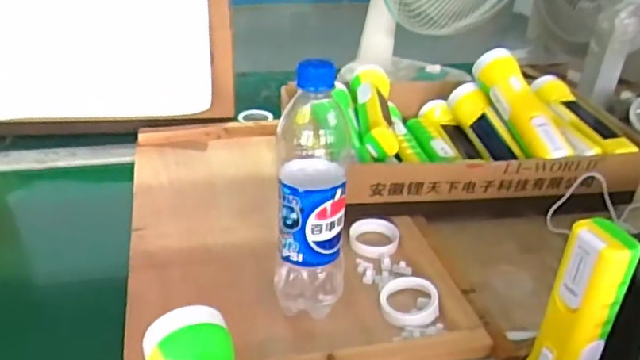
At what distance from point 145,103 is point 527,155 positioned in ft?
1.669

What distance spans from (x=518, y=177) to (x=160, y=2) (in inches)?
19.94

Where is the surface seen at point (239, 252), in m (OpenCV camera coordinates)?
(-0.086, 0.077, 0.621)

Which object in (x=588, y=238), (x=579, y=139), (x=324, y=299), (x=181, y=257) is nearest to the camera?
(x=588, y=238)

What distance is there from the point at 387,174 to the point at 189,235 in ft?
0.741

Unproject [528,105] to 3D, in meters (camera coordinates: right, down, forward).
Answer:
(0.245, -0.087, 0.688)

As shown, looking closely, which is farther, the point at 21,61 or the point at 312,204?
the point at 21,61

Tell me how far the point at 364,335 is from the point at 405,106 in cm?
41.6

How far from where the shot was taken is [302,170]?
1.583ft

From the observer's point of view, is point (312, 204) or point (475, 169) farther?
point (475, 169)

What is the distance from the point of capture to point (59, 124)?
83.3 centimetres

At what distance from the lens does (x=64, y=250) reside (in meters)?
0.931

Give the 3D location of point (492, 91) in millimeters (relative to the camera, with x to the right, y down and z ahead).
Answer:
(216, -111, 730)

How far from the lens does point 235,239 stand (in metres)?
0.640

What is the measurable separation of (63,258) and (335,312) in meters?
0.578

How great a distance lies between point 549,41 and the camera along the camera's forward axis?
4.004 ft

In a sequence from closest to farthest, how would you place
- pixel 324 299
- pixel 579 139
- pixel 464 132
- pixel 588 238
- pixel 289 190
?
1. pixel 588 238
2. pixel 289 190
3. pixel 324 299
4. pixel 579 139
5. pixel 464 132

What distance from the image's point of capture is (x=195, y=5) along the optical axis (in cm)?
77.5

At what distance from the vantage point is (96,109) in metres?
0.809

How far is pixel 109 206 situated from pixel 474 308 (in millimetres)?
616

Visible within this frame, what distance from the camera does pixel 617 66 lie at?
0.923m

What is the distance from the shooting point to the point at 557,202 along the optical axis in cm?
69.6
